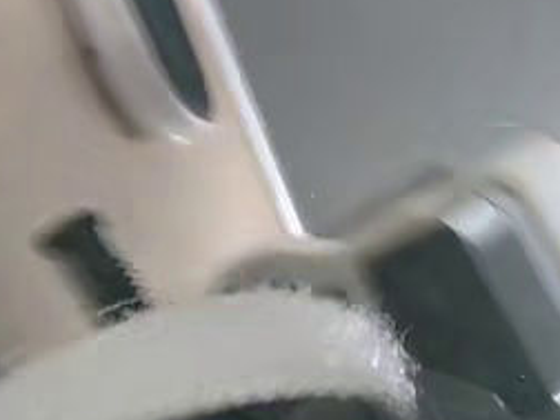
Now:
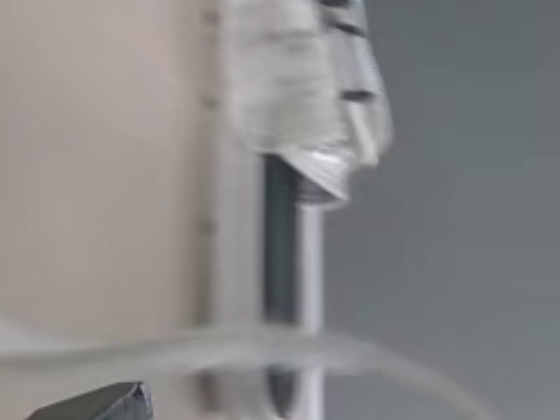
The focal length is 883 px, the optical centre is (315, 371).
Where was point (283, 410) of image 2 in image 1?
[209, 111]
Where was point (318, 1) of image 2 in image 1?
out of view
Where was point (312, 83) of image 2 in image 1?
out of view
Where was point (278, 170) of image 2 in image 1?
out of view
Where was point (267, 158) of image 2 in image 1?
out of view
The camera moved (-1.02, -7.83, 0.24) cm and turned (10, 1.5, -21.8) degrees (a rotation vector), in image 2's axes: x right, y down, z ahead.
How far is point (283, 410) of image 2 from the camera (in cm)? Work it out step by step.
Match in image 1: (209, 111)
Lens distortion: small
Corrected for the turn = (209, 111) rotated by (-10, -1.5, 21.8) degrees = (263, 244)
Parallax in y = 244 - 410 = -166 px
Pixels from centre = 244 - 371 = -127 px
Depth = (focal length · move down - pixels from centre · move ahead) / parallax = (883 · (-7.83) - (-127) · 0.24) / (-166) = (-6913.89 - (-30.48)) / (-166) = -6883.41 / (-166) = 41.5 cm
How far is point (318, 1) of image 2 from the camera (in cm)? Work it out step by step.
Match in image 1: out of view, so can't triangulate
Estimated depth ≈ 35.3 cm
